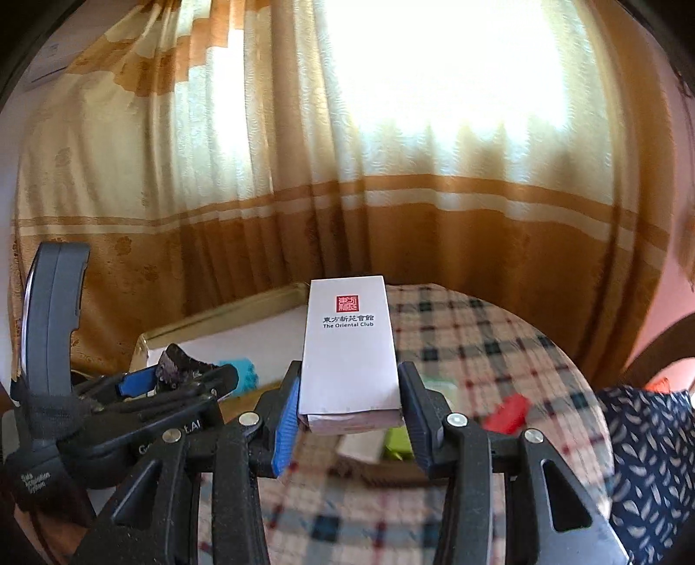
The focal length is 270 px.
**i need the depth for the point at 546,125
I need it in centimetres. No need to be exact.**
Approximately 32cm

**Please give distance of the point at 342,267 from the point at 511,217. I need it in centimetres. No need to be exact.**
Approximately 44cm

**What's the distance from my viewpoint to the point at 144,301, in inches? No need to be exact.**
Approximately 36in

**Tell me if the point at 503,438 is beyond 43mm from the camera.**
Yes

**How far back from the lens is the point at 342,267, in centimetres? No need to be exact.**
Approximately 71cm

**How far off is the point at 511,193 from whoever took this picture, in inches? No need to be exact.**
Approximately 15in

